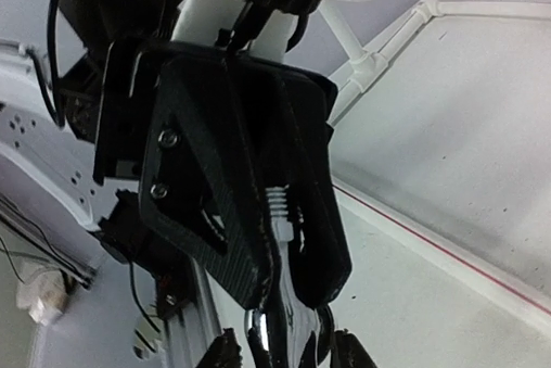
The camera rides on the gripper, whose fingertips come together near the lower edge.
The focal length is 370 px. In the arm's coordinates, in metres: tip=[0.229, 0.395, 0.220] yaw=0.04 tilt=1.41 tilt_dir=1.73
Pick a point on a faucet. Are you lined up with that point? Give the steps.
Faucet: at (289, 309)
Spot straight below the gripper: (291, 350)
Error right in the image ≈ 0.007 m
Error up in the image ≈ 0.006 m
Image right, in the arm's axes = (cos(yaw), sin(yaw)) = (cos(0.04), sin(0.04)) = (0.999, 0.040)
Image up, in the arm's axes = (-sin(yaw), cos(yaw)) = (-0.040, 0.999)
Move = error right × image right + error up × image up = 0.007 × (0.999, 0.040) + 0.006 × (-0.040, 0.999) = (0.007, 0.006) m
Goal = tip + move = (0.229, 0.395) + (0.007, 0.006) = (0.236, 0.401) m
Length of the move = √(0.007² + 0.006²) = 0.009 m
Lined up (within 0.02 m)? 0.009 < 0.02, so yes
